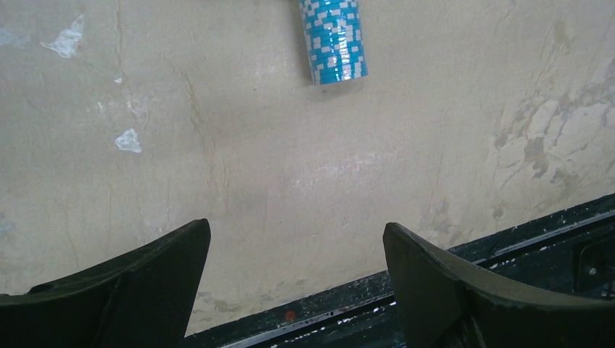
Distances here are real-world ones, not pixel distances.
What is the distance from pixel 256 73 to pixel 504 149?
0.835 feet

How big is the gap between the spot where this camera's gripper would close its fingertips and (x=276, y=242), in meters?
0.14

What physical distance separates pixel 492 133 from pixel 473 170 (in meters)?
0.04

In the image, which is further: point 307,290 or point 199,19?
point 307,290

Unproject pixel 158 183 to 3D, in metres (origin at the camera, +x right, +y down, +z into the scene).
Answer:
(-0.117, 0.006, 0.237)

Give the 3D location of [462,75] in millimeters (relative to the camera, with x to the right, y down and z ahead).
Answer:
(134, -90, 277)

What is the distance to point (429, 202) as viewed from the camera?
1.013ft

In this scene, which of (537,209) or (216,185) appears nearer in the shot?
(216,185)

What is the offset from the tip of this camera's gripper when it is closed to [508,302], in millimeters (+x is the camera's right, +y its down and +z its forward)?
(44, -1, -90)

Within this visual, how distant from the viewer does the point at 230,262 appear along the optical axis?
27.2 cm

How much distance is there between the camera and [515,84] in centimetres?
29.4

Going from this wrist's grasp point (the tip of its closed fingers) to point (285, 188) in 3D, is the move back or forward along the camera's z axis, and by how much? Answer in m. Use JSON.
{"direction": "forward", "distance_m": 0.117}

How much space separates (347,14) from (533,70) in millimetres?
211

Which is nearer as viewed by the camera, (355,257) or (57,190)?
(57,190)

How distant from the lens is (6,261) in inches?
8.88

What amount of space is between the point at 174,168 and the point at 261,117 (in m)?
0.08

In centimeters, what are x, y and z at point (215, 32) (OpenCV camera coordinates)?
(-6.8, -10.0, 21.8)

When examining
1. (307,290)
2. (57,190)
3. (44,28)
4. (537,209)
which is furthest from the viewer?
(537,209)

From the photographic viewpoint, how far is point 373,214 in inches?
11.64

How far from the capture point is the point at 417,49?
26.0 centimetres

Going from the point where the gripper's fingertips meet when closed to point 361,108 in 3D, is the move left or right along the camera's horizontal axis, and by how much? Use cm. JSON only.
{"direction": "right", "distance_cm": 4.9}

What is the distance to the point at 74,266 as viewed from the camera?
0.24 m

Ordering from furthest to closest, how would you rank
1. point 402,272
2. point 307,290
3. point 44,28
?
point 307,290 > point 44,28 > point 402,272

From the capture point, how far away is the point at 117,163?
226mm

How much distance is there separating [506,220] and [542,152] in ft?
0.27

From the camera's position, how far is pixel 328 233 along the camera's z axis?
0.29 meters

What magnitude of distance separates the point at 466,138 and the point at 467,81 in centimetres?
5.3
